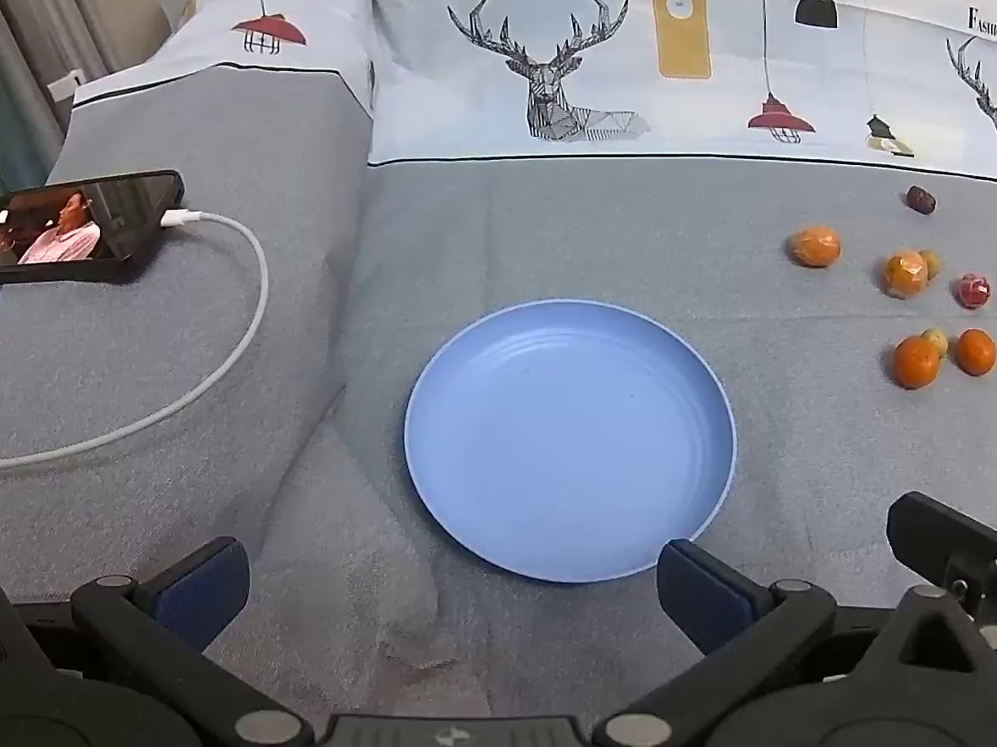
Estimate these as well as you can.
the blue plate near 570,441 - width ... 20cm
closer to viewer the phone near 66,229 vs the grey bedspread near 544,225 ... the phone
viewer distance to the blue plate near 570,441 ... 38cm
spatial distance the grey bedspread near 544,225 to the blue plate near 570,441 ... 21cm
